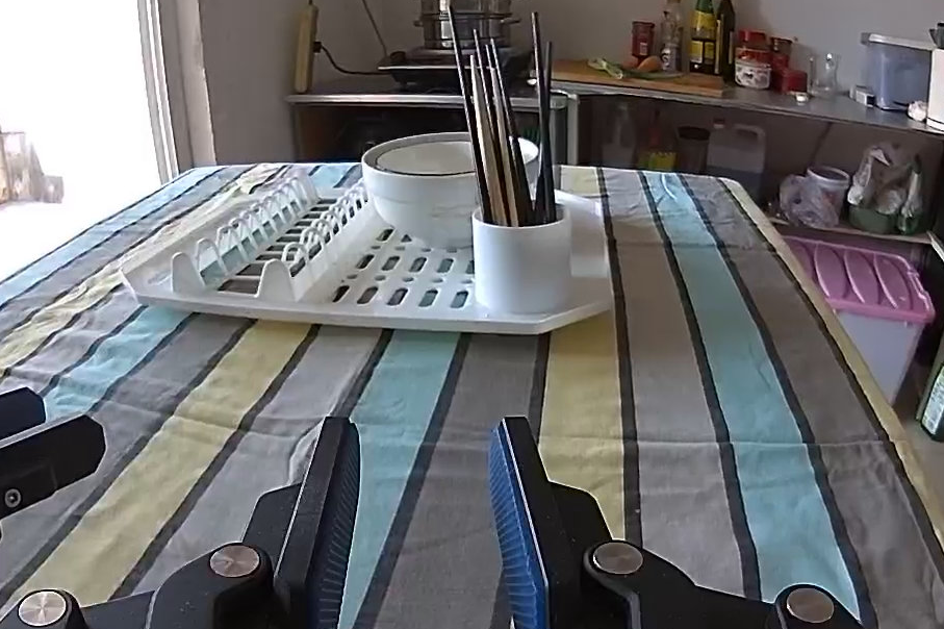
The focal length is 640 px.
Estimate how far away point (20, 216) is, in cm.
307.9
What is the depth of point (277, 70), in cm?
156.7
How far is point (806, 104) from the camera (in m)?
1.210
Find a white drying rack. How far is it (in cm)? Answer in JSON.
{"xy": [333, 267], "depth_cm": 52.0}
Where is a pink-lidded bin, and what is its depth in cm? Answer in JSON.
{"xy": [877, 295], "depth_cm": 119.3}
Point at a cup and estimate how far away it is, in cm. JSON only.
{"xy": [525, 267], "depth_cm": 40.8}
